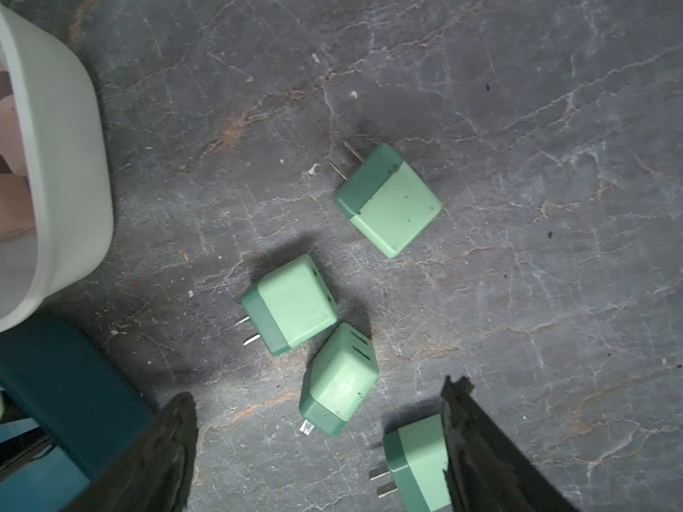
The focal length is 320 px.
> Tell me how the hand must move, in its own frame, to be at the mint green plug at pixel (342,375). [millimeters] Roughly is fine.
right by 14, down by 52, forward by 63
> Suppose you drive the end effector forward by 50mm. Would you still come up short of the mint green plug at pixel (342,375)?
yes
